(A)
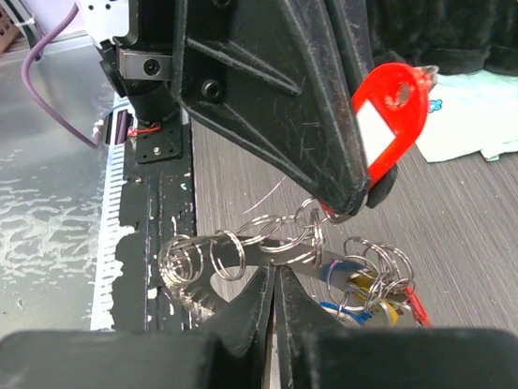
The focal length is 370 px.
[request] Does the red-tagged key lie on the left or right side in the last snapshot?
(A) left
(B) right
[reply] (B)
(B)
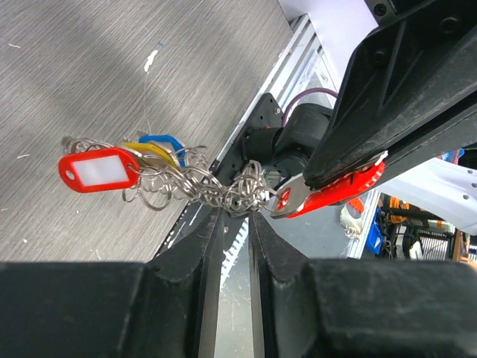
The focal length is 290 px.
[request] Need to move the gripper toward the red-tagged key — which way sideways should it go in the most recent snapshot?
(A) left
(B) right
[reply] (A)
